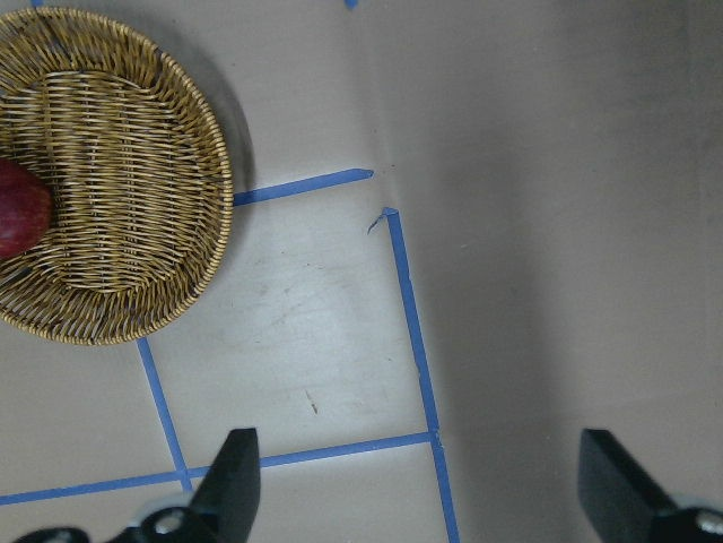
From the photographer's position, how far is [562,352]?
1.427 ft

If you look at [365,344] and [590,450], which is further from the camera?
[365,344]

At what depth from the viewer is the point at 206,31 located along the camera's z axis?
0.39m

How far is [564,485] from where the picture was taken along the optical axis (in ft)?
1.52

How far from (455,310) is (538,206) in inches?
4.14

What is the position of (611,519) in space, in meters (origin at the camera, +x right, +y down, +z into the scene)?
(0.058, 0.059, 0.124)

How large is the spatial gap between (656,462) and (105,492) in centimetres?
49.8

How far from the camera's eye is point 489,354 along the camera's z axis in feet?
1.44

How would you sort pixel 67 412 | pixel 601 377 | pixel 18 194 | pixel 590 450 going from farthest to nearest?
pixel 67 412, pixel 601 377, pixel 18 194, pixel 590 450

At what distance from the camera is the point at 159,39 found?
394 mm

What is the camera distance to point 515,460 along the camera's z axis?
459 mm

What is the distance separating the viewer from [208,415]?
0.46m

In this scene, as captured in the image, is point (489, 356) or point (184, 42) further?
point (489, 356)

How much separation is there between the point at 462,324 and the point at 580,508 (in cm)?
20.4

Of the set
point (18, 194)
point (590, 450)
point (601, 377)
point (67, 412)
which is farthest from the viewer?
point (67, 412)

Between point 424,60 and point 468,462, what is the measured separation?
1.104 ft

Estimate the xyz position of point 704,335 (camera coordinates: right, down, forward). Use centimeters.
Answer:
(27.6, 5.3, 42.7)

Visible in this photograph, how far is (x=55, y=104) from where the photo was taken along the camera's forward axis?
404mm

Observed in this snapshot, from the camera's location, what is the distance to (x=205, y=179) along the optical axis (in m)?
0.41

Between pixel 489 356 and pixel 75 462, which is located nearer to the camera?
pixel 489 356

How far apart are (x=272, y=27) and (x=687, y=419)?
18.24 inches

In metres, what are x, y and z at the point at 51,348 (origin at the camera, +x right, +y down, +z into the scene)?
(-0.276, 0.069, 0.456)

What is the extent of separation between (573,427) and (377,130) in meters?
0.30
